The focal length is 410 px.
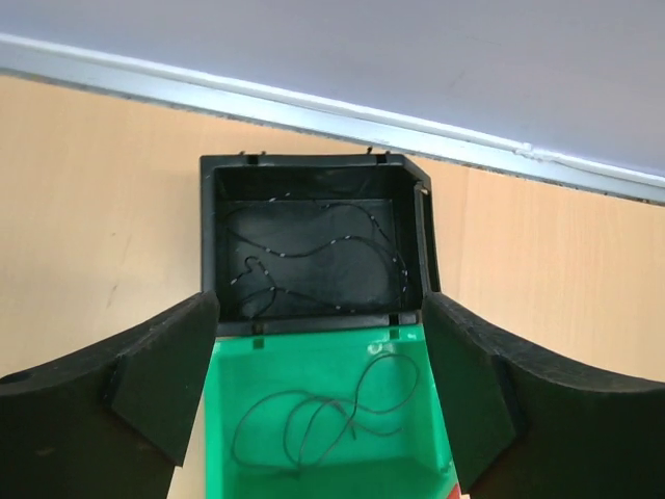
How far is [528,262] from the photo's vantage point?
378mm

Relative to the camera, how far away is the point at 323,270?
0.34m

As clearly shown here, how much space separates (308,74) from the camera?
342 millimetres

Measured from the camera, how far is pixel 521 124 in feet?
1.22

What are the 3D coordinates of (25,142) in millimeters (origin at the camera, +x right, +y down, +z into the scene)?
(-249, -90, 323)

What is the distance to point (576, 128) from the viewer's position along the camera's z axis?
365 mm

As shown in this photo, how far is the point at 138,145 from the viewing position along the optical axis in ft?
1.11

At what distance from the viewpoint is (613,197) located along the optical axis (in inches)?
15.92

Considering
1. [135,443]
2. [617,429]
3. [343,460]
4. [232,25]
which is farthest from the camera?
[343,460]

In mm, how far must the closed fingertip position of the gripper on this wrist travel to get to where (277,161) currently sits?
158

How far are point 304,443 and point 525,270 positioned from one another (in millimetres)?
248

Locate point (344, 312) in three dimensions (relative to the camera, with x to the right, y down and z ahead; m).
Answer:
(0.008, 0.048, 0.342)

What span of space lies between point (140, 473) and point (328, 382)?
0.25 m

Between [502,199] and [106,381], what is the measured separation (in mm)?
374

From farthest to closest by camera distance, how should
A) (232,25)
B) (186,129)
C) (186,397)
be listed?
(186,129) > (232,25) > (186,397)

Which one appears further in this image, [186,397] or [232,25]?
[232,25]

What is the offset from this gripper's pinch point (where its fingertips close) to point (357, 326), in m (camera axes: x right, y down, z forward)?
(0.021, 0.031, 0.117)

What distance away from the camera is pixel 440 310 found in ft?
0.43

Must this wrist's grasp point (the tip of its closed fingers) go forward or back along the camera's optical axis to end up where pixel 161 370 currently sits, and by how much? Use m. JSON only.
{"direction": "back", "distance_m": 0.045}

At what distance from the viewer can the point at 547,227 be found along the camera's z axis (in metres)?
0.39

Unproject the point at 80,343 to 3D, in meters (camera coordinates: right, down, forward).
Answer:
(-0.196, 0.068, 0.309)

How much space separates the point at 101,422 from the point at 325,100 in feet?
1.13

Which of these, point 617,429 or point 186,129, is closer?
point 617,429

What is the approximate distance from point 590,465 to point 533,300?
13.64 inches

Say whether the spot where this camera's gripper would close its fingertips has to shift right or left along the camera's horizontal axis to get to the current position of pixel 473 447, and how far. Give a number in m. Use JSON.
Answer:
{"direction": "right", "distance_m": 0.040}

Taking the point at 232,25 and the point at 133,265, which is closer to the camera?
the point at 232,25
